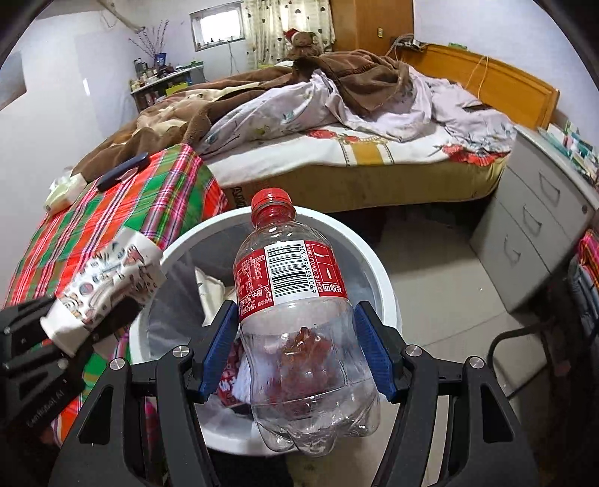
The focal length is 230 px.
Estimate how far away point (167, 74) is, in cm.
156.1
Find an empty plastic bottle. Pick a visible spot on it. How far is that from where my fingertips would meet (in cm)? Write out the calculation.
Where the fingertips would meet: at (295, 311), depth ≈ 12.9 cm
Empty plastic bottle: at (299, 318), depth ≈ 9.5 cm
Forward = object depth − fingertip depth = 9.5 − 12.9 = -3.4 cm
Right of the fingertips ≈ 0.2 cm
Down from the fingertips ≈ -0.6 cm
Straight-line distance = √(forward² + right² + down²) = √((-3.4)² + 0.2² + (-0.6)²) = 3.5 cm
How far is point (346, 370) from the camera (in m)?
0.09
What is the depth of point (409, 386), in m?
0.06
